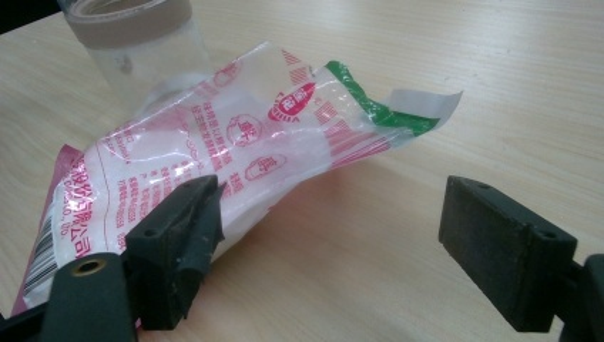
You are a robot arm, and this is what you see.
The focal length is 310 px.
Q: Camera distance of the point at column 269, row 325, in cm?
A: 14.4 cm.
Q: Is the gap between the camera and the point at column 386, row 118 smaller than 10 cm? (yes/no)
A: No.
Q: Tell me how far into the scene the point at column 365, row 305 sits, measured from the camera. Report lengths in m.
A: 0.146 m.
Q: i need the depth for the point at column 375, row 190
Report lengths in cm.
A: 19.2 cm.
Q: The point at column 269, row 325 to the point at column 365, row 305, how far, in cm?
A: 4.6 cm.
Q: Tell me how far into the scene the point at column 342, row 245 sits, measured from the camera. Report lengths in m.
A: 0.169 m.
